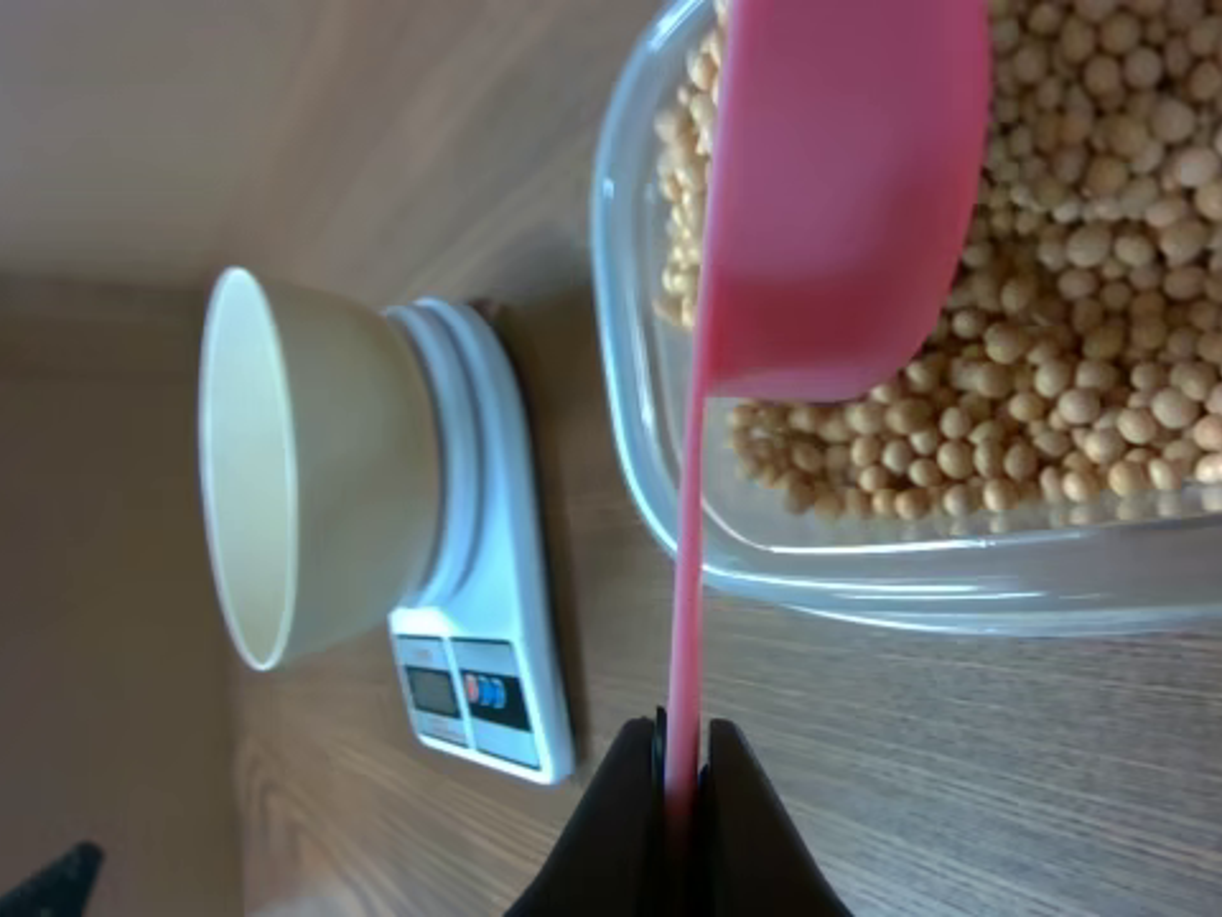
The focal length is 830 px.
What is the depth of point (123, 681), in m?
0.950
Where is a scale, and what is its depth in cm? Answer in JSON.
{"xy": [469, 625], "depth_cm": 36.5}
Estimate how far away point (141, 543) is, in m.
0.977
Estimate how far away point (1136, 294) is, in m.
0.137
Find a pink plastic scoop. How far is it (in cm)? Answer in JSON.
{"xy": [849, 245], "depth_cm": 11.1}
